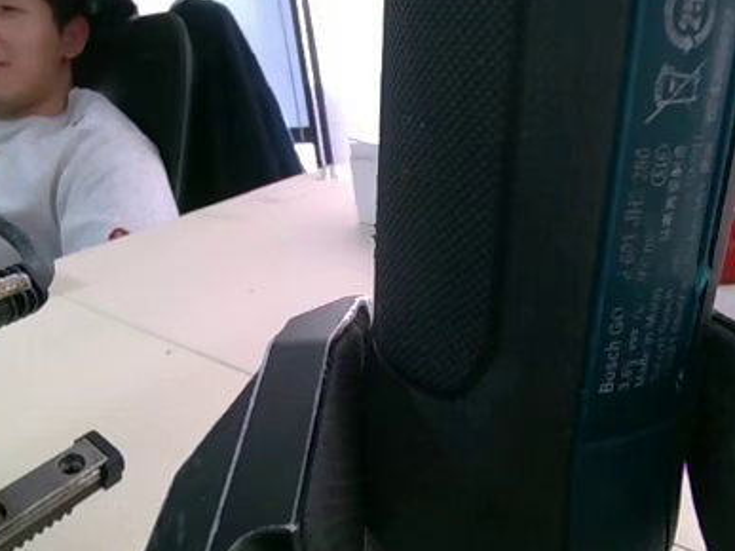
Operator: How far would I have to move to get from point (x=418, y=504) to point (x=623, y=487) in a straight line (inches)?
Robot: 0.8 in
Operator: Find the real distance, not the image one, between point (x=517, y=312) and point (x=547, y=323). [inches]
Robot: 0.1 in
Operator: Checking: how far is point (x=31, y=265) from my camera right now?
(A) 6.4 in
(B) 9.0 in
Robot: (A)
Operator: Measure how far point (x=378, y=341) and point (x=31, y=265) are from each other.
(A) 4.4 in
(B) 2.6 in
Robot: (A)
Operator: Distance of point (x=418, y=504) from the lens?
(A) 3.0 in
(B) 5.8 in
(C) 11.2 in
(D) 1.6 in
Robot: (A)
